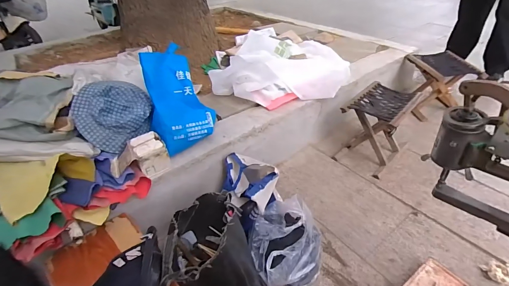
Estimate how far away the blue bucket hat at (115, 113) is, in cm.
116.1
